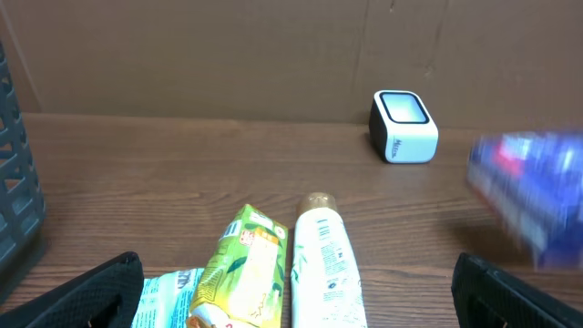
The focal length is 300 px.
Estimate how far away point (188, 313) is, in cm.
20.9
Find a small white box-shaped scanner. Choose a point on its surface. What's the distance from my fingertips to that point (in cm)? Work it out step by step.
Where the fingertips would meet: at (289, 269), depth ≈ 9.5 cm
Small white box-shaped scanner: at (402, 126), depth ≈ 47.9 cm
Ahead = object depth - fingertip depth = 47.9 - 9.5 = 38.4 cm
Right of the fingertips ≈ 17.9 cm
Down from the fingertips ≈ -9.6 cm
Straight-line distance = sqrt(ahead^2 + right^2 + down^2) = sqrt(38.4^2 + 17.9^2 + (-9.6)^2) = 43.4 cm
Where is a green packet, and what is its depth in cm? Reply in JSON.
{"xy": [238, 300], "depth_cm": 22.2}
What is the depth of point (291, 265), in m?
0.304
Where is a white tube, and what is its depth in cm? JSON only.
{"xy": [326, 292], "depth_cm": 23.6}
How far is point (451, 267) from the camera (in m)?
0.087
